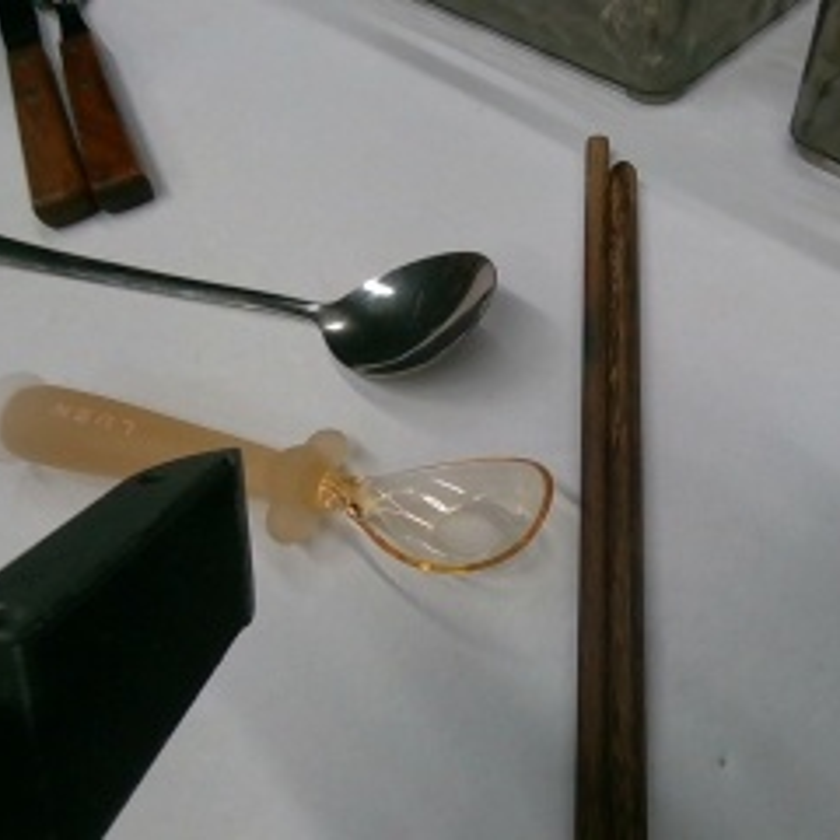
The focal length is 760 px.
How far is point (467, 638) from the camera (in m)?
0.14
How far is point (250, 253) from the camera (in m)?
0.21
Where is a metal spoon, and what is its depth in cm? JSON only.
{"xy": [411, 309], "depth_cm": 17.3}
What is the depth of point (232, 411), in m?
0.18
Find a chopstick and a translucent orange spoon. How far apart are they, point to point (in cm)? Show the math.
Chopstick: pixel (614, 701), depth ≈ 13.2 cm
Translucent orange spoon: pixel (453, 516), depth ≈ 15.5 cm
Gap across the image ≈ 4.2 cm
Depth gap = 15.5 − 13.2 = 2.3 cm
Total distance = √(gap across the image² + depth gap²) = √(4.2² + 2.3²) = 4.8 cm
